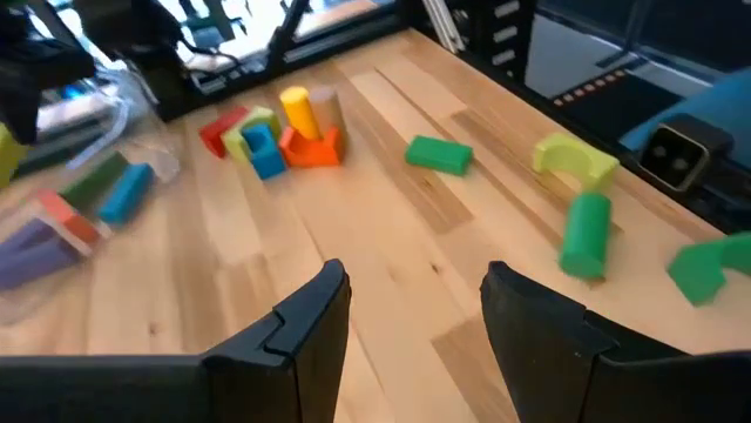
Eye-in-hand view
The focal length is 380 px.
Which direction in the camera image, left or right, would you advise sending the gripper so it ends up farther from the yellow cylinder at [296, 101]?
[1] left
[2] right

2

Is the yellow cylinder at [296, 101]'s pixel column index in the image lower than the green block at [439, 154]'s?
[1] yes
[2] no

1

Suppose the frame were flipped horizontally; would the green block at [439, 154] then be leftward of the blue block at [266, 159]?
[1] no
[2] yes

2

